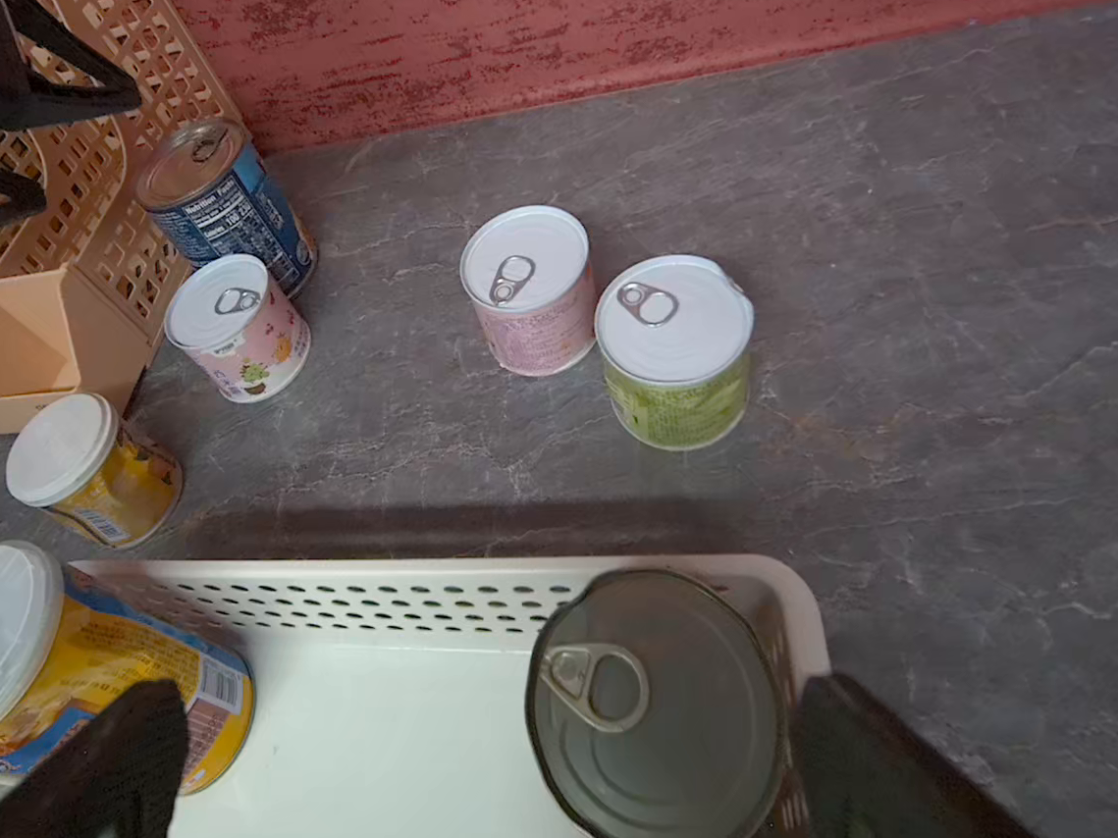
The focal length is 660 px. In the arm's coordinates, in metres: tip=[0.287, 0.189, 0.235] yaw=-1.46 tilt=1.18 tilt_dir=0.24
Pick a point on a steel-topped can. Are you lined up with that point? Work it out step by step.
Steel-topped can: at (212, 196)
Where the gripper would land if lowered straight down: (613, 820)
Error right in the picture ≈ -0.222 m
Error up in the picture ≈ 0.322 m
Picture right, in the arm's axes = (cos(yaw), sin(yaw)) = (cos(-1.46), sin(-1.46)) = (0.111, -0.994)
Picture up, in the arm's axes = (-sin(yaw), cos(yaw)) = (0.994, 0.111)
Move = error right * picture right + error up * picture up = -0.222 * (0.111, -0.994) + 0.322 * (0.994, 0.111) = (0.295, 0.256) m
Target = tip + move = (0.287, 0.189) + (0.295, 0.256) = (0.582, 0.445) m
Distance to move = sqrt(0.295^2 + 0.256^2) = 0.391 m
Lined up (within 0.02 m)? 0.391 >= 0.02, so no
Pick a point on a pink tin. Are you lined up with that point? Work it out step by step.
Pink tin: at (526, 278)
Where the gripper would land if lowered straight down: (613, 820)
Error right in the picture ≈ -0.025 m
Error up in the picture ≈ 0.242 m
Picture right, in the arm's axes = (cos(yaw), sin(yaw)) = (cos(-1.46), sin(-1.46)) = (0.111, -0.994)
Picture up, in the arm's axes = (-sin(yaw), cos(yaw)) = (0.994, 0.111)
Move = error right * picture right + error up * picture up = -0.025 * (0.111, -0.994) + 0.242 * (0.994, 0.111) = (0.238, 0.052) m
Target = tip + move = (0.287, 0.189) + (0.238, 0.052) = (0.525, 0.241) m
Distance to move = sqrt(0.238^2 + 0.052^2) = 0.244 m
Lined up (within 0.02 m)? 0.244 >= 0.02, so no
